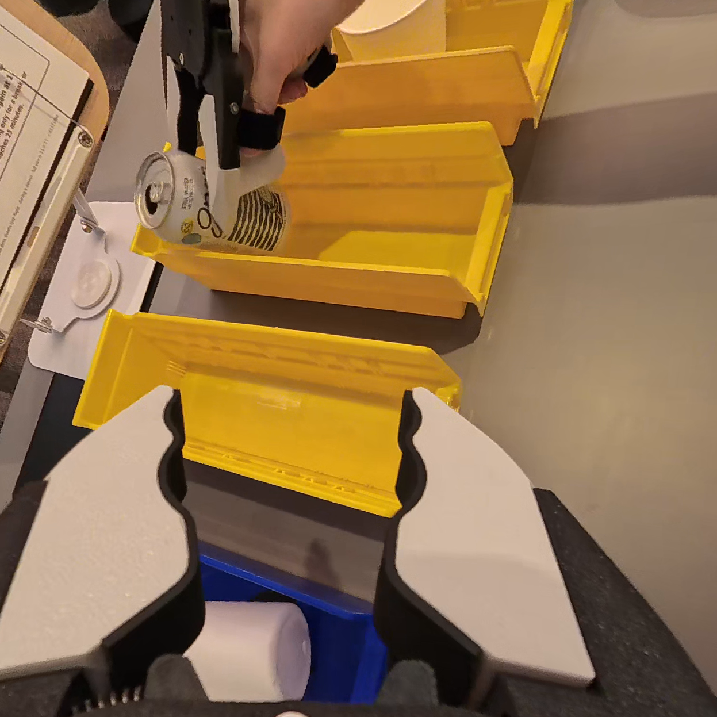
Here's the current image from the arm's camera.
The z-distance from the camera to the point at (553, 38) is 40.1 cm.
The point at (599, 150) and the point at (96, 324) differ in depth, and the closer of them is the point at (599, 150).
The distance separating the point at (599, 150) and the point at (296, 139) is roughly 23.8 cm.
